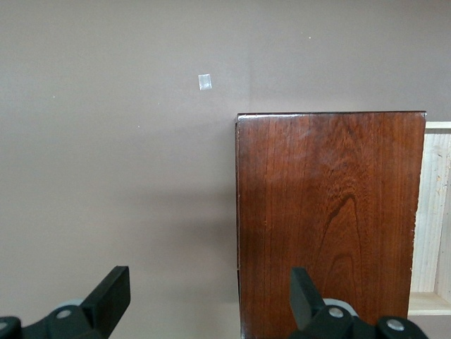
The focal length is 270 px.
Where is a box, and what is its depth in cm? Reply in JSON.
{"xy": [328, 219], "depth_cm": 38.7}
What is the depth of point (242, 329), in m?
0.41
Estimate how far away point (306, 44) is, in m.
0.55
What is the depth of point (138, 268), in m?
0.61
